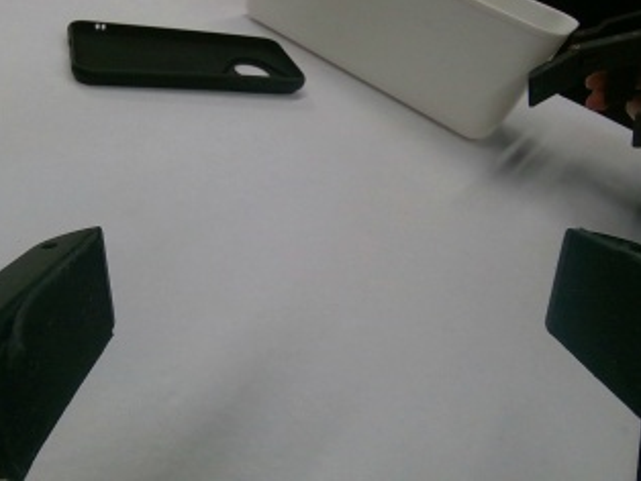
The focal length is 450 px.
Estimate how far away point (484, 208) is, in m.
0.299
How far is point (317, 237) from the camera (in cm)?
23.5
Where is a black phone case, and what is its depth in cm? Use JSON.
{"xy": [123, 56], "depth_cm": 31.8}
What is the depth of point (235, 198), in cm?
24.1
